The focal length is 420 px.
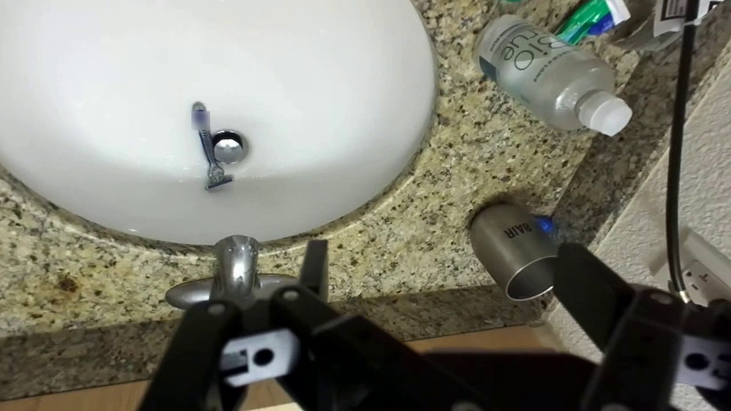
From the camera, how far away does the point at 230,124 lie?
16.53 inches

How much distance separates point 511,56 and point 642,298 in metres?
0.311

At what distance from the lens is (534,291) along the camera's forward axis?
53.5 centimetres

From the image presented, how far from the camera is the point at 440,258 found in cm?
62.0

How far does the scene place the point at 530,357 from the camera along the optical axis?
9.5 cm

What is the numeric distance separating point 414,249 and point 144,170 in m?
0.351

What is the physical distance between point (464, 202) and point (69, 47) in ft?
1.473

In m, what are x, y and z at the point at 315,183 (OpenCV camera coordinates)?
(-0.059, -0.028, 0.490)

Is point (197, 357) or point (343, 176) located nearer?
point (197, 357)

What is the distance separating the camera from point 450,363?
90 millimetres

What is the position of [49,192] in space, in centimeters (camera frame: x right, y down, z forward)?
(-29.8, -1.4, 39.7)

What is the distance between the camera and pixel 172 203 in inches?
17.81

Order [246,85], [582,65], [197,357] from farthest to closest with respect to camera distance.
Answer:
[246,85], [582,65], [197,357]

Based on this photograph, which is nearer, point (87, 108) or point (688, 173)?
point (87, 108)

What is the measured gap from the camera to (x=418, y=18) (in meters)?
0.394

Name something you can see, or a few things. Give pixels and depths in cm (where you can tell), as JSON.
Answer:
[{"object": "faucet spout", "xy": [236, 265]}, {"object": "razor", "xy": [206, 143], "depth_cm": 42.2}]

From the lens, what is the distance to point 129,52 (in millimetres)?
355

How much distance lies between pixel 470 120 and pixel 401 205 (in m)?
0.133
